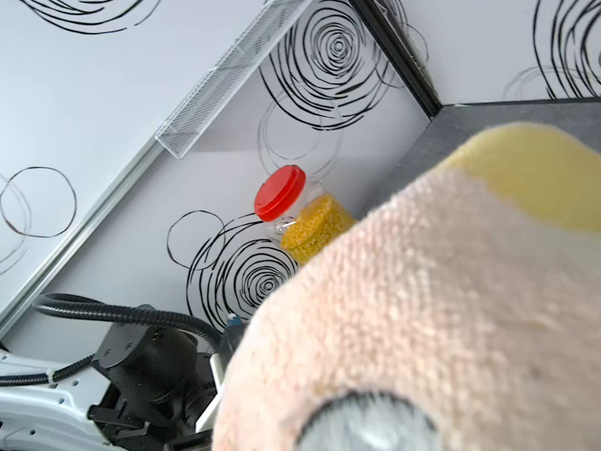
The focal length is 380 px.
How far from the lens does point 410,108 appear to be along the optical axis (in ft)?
2.913

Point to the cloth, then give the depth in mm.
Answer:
[529, 355], 58 mm

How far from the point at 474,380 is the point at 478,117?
0.773 m

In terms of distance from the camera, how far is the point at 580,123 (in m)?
0.555

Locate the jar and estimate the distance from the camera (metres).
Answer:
(291, 214), 0.647 metres

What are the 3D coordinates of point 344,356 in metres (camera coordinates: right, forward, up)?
(0.007, 0.066, -0.021)

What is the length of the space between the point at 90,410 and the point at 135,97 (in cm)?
50.3

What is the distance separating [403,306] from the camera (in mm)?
65

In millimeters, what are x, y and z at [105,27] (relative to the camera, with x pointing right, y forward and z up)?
(-333, 644, 314)

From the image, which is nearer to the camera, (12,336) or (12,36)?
(12,36)

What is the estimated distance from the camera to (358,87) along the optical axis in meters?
0.838

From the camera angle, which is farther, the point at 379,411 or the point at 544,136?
the point at 544,136

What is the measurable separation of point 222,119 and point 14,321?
0.508 metres

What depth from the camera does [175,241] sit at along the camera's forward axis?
2.517 ft

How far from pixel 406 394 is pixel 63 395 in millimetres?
427

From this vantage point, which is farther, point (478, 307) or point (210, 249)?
point (210, 249)

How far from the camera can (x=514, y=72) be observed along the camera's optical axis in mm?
676

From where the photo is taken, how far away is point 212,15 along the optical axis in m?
0.699

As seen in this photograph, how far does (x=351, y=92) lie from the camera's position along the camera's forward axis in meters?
0.834
